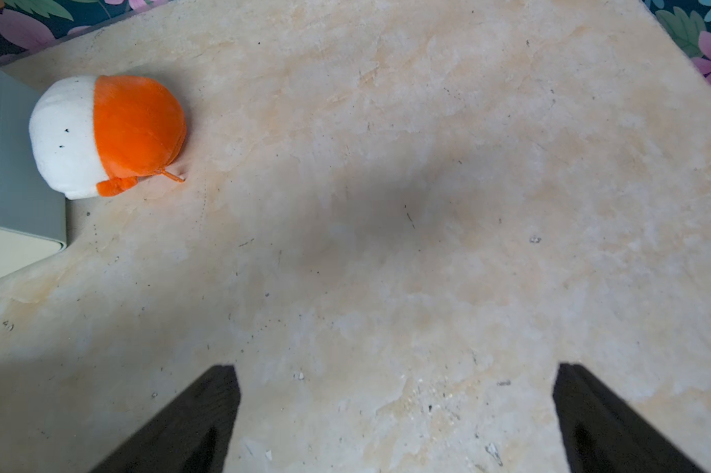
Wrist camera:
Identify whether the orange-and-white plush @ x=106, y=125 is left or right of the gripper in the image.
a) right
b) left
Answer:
b
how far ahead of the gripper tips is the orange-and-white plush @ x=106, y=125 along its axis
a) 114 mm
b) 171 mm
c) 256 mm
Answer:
b
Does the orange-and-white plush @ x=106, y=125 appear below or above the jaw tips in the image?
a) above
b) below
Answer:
a
